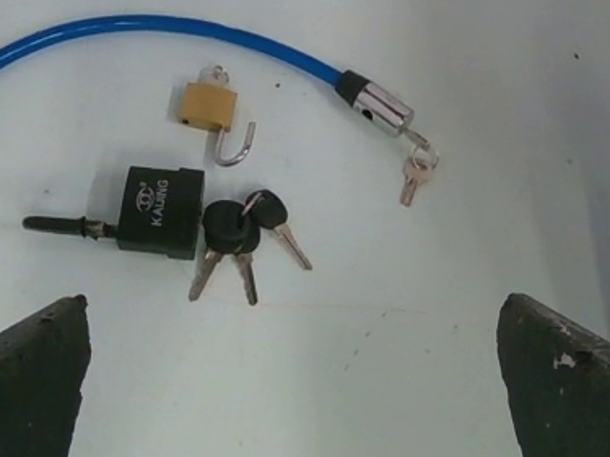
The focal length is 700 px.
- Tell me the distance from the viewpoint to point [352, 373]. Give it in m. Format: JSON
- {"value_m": 0.429}
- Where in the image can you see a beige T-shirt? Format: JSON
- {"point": null}
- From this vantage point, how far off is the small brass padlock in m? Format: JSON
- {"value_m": 0.492}
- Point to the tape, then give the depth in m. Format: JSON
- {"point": null, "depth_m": null}
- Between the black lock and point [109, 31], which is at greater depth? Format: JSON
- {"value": "point [109, 31]"}
